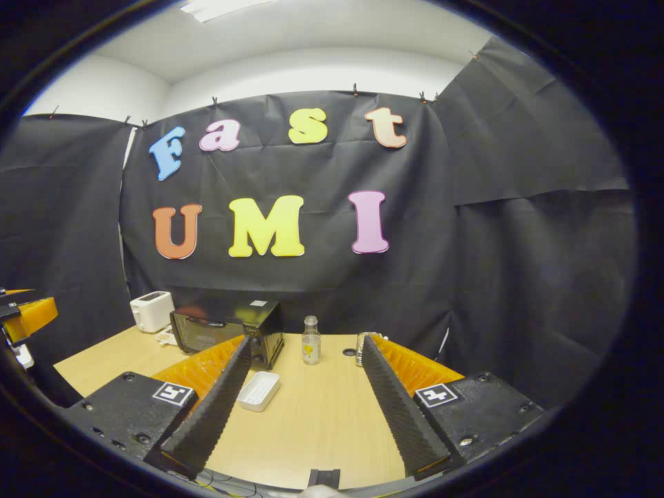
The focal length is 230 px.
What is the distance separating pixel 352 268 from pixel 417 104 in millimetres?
1089

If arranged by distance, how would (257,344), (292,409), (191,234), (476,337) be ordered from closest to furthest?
(292,409) < (257,344) < (476,337) < (191,234)

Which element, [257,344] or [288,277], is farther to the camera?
[288,277]

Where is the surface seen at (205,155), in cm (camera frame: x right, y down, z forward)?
(-64.1, -56.4, 92.4)

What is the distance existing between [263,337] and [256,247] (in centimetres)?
52.2

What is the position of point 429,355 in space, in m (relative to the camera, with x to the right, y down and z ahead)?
(0.524, 0.608, 0.950)

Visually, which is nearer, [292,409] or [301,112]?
[292,409]

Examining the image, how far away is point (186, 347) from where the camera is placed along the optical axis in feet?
1.927

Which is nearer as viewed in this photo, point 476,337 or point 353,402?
point 353,402

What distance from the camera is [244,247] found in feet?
3.178

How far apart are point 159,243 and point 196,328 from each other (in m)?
0.673

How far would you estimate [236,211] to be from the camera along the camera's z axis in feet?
3.169

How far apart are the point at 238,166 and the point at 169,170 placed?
401mm

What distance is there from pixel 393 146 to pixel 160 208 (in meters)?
1.238

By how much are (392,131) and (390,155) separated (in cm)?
16.8

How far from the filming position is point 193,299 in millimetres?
939

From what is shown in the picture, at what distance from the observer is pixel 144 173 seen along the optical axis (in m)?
0.844

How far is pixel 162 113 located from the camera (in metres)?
0.805

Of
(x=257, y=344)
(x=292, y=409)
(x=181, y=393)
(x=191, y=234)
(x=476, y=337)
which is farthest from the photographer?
(x=191, y=234)

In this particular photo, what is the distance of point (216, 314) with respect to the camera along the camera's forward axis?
61.8 cm

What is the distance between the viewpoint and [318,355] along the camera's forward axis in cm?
64.4

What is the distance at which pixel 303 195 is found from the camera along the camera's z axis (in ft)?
3.151

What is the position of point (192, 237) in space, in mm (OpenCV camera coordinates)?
(-679, -70, 934)
